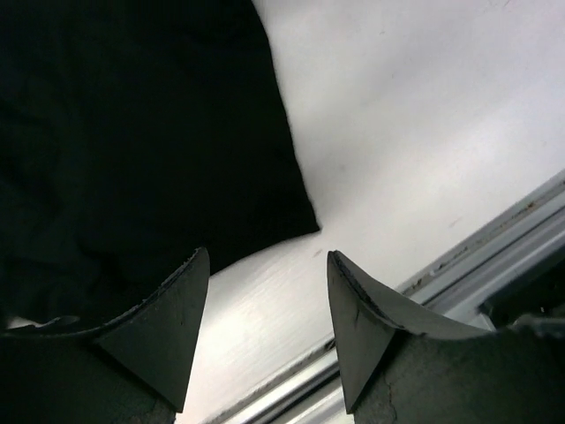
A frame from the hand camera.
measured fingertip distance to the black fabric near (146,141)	4 inches
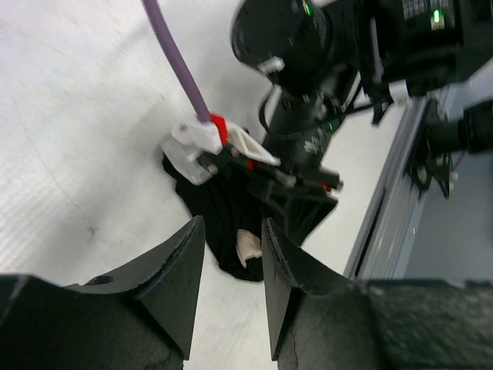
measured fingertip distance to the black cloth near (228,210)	6 inches
